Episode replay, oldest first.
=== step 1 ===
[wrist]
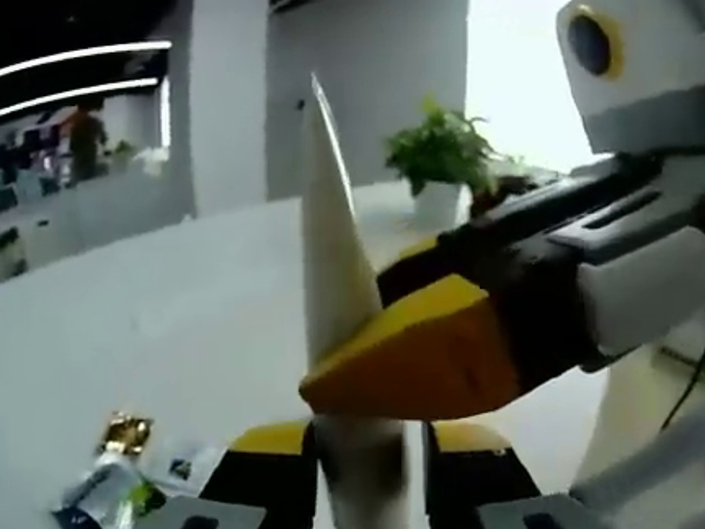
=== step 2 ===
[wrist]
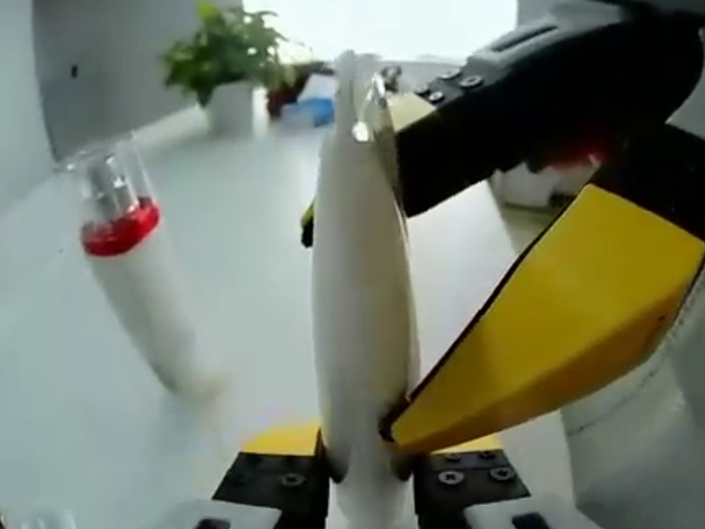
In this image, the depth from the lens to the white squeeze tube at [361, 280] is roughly sixty-six millimetres.
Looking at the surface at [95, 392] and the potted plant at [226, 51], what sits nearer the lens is the surface at [95, 392].
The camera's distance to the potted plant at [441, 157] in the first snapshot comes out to nine hundred eighteen millimetres.
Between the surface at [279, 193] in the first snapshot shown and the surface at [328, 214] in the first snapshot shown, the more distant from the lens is the surface at [279, 193] in the first snapshot shown.
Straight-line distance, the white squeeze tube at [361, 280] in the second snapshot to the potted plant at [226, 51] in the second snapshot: eight hundred sixty millimetres.
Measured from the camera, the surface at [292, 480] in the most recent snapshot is seventy-five millimetres away.
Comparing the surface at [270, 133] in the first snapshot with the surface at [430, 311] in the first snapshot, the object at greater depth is the surface at [270, 133] in the first snapshot.
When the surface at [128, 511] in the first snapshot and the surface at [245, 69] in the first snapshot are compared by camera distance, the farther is the surface at [245, 69] in the first snapshot.
